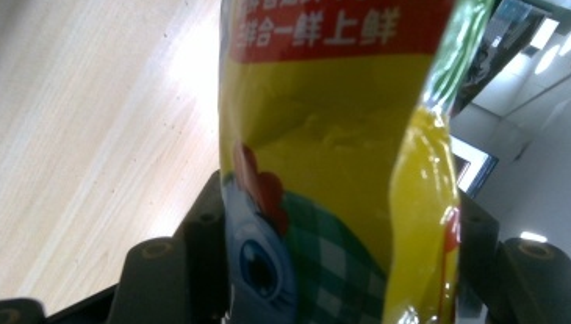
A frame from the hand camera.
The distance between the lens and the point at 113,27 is 18.5 cm.
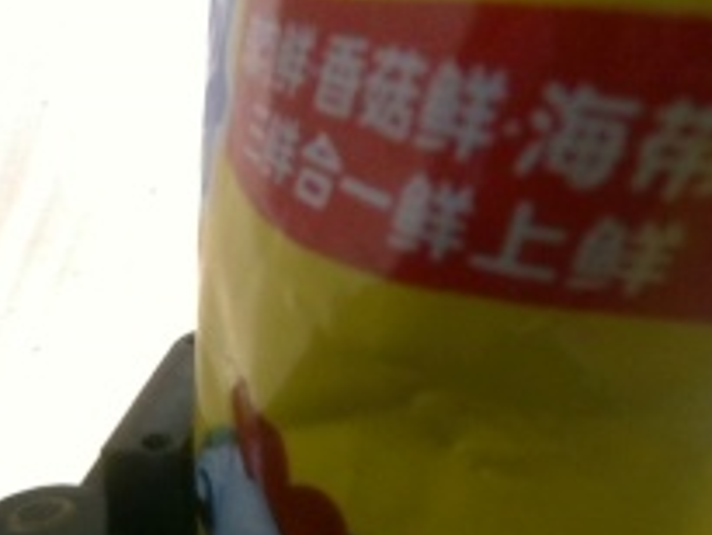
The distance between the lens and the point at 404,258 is 5.4 cm.
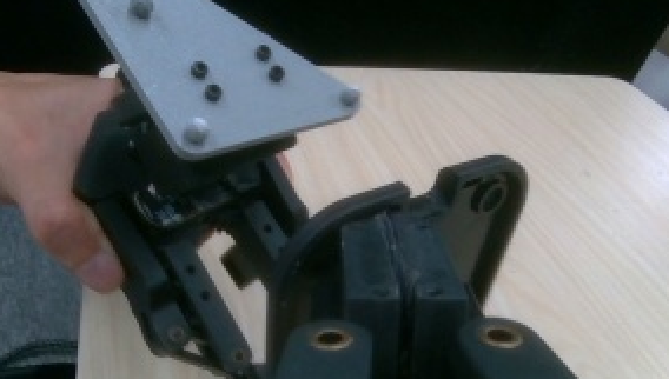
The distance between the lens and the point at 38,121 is 18.6 cm.
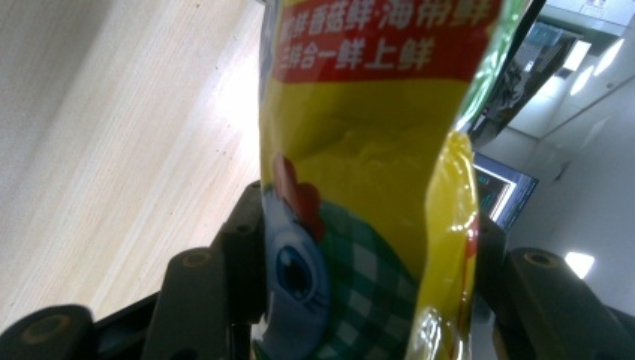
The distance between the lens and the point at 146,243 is 25.2 cm.
